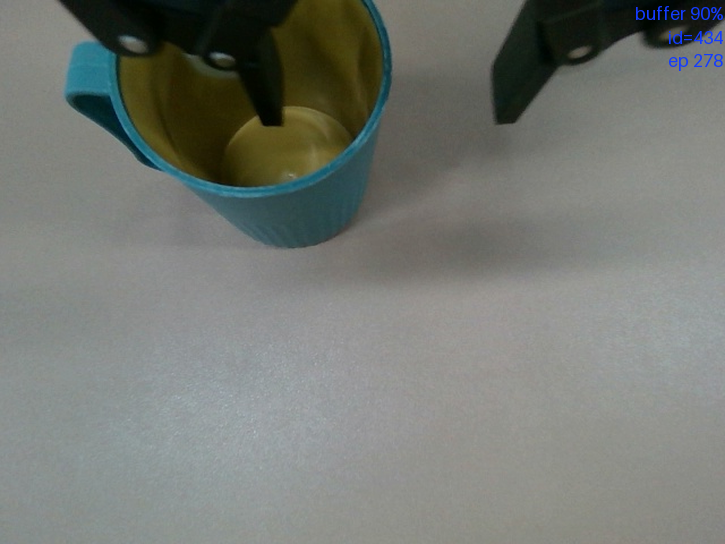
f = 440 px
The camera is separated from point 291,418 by 20 centimetres.
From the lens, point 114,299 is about 21 centimetres away.
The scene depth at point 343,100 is 19 centimetres.
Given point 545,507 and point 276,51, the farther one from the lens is point 545,507.
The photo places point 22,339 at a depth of 20 centimetres.
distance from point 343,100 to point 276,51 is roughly 6 centimetres
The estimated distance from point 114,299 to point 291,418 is 10 centimetres.
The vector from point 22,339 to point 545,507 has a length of 26 centimetres.
